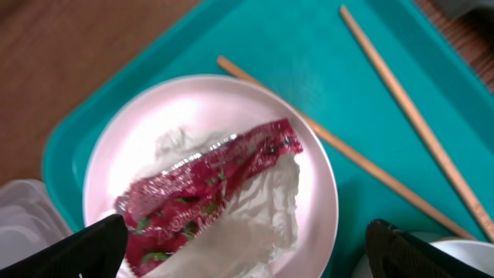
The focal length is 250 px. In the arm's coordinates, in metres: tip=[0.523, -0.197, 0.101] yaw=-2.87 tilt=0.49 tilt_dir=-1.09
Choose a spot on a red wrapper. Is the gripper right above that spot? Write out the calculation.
Red wrapper: pixel (174, 201)
Where the gripper would land: (258, 192)
Offset right in the picture ~ -0.056 m
Offset up in the picture ~ -0.006 m
Picture right, in the arm's axes = (cos(yaw), sin(yaw)) = (cos(-2.87), sin(-2.87)) = (-0.963, -0.268)
Picture up, in the arm's axes = (-sin(yaw), cos(yaw)) = (0.268, -0.963)
Move = offset right * picture right + offset up * picture up = -0.056 * (-0.963, -0.268) + (-0.006) * (0.268, -0.963) = (0.052, 0.021) m
Goal = tip + move = (0.523, -0.197) + (0.052, 0.021) = (0.575, -0.176) m
Length of the move = sqrt(0.052**2 + 0.021**2) = 0.056 m
Lined up (within 0.02 m)? 0.056 >= 0.02, so no
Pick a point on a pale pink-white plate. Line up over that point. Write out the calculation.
Pale pink-white plate: pixel (214, 103)
Where the gripper would land: (258, 192)
Offset right in the picture ~ -0.034 m
Offset up in the picture ~ 0.062 m
Picture right, in the arm's axes = (cos(yaw), sin(yaw)) = (cos(-2.87), sin(-2.87)) = (-0.963, -0.268)
Picture up, in the arm's axes = (-sin(yaw), cos(yaw)) = (0.268, -0.963)
Move = offset right * picture right + offset up * picture up = -0.034 * (-0.963, -0.268) + 0.062 * (0.268, -0.963) = (0.049, -0.051) m
Goal = tip + move = (0.523, -0.197) + (0.049, -0.051) = (0.572, -0.248) m
Length of the move = sqrt(0.049**2 + (-0.051)**2) = 0.071 m
Already lined up (within 0.02 m)? 0.071 >= 0.02, so no
